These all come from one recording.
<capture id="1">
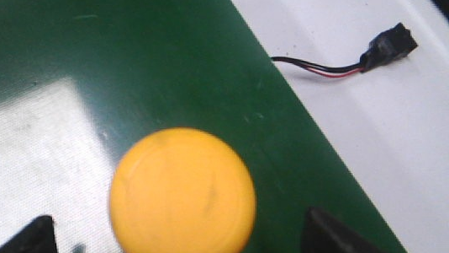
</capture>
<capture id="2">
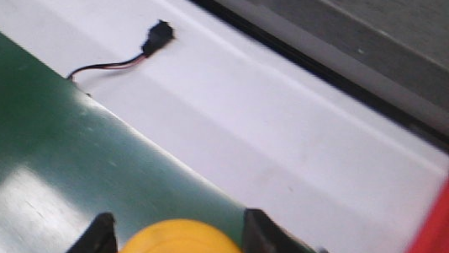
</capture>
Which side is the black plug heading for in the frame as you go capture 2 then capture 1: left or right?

Right.

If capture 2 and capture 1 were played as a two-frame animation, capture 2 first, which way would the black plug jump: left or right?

Right.

